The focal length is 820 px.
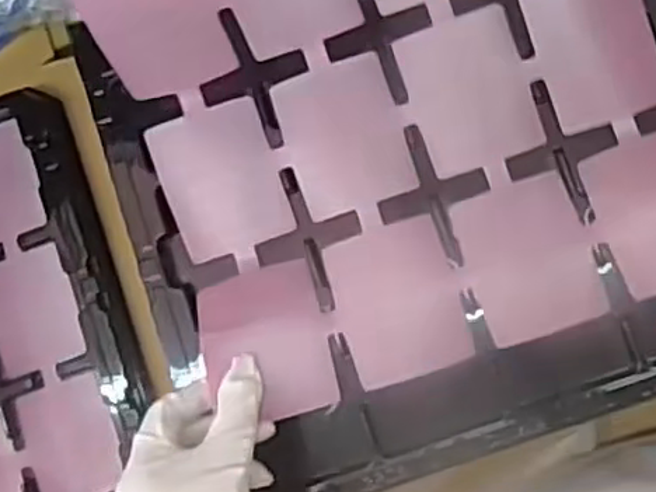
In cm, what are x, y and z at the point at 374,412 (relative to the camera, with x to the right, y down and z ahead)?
(3.0, 9.7, 50.0)

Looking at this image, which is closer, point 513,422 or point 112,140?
point 513,422

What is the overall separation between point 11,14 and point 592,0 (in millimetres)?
430

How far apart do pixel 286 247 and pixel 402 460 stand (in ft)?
0.472

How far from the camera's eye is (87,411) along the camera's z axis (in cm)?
66.4

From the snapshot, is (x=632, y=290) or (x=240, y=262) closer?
(x=632, y=290)

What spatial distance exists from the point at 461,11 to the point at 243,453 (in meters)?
0.278

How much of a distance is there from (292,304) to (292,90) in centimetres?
13.1

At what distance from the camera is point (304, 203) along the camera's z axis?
1.666 feet

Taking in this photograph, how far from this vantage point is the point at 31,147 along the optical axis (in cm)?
66.9

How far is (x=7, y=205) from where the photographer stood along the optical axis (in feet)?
2.210

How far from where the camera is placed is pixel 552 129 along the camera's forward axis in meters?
0.478

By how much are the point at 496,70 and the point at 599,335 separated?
0.167m

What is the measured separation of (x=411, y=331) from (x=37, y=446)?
337 mm

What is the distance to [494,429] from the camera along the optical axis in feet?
1.594

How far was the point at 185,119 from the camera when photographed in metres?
0.514

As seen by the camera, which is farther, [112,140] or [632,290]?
[112,140]

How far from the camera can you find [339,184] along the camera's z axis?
50.2 cm

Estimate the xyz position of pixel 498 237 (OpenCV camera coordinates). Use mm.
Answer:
(103, -6, 486)

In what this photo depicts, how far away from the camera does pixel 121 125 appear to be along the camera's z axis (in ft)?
1.734

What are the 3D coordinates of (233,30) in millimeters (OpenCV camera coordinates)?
(-56, -131, 493)
